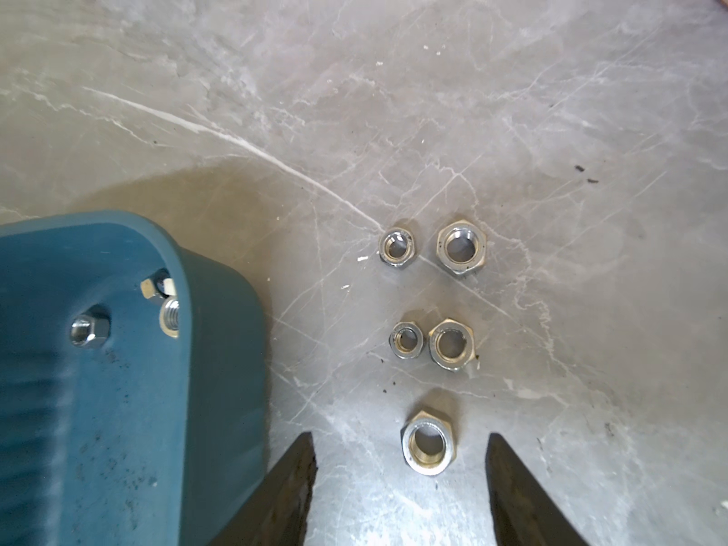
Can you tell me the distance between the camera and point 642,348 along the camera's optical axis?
127mm

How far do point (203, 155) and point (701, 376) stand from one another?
296 mm

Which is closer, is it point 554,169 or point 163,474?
point 554,169

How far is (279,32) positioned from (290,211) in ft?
0.405

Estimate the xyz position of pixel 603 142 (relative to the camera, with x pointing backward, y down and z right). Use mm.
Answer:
(-146, -62, 123)

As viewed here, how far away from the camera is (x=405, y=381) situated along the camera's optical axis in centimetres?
15.5

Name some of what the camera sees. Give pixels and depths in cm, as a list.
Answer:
- loose nut (428, 442): 14.4 cm
- box (67, 425): 20.4 cm

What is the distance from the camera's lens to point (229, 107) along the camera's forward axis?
0.219 m

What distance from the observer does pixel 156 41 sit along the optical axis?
0.821 ft

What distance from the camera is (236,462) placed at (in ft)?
0.456

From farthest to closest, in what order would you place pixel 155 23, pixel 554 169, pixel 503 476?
1. pixel 155 23
2. pixel 554 169
3. pixel 503 476

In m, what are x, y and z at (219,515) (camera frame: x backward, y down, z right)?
(-0.126, 0.088, -0.055)

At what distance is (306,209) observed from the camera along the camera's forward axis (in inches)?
7.42

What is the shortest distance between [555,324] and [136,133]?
0.298 metres

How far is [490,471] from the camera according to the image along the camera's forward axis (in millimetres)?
86

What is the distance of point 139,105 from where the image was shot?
0.244 metres

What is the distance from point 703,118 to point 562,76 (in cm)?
6.9

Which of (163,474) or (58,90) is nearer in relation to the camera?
(163,474)
